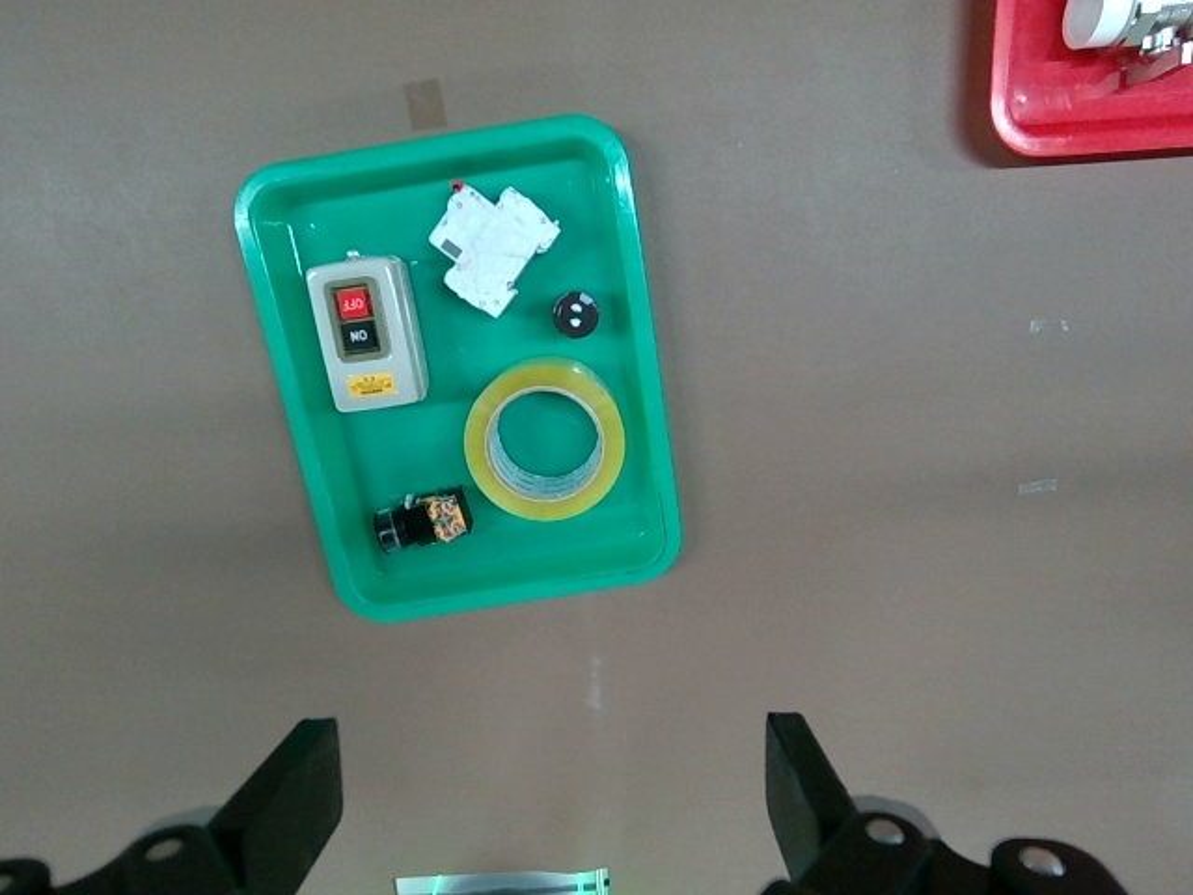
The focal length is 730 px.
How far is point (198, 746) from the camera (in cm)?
60.9
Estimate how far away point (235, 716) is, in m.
0.602
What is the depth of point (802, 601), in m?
0.591
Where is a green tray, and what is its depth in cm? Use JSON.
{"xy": [562, 185], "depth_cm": 49.9}
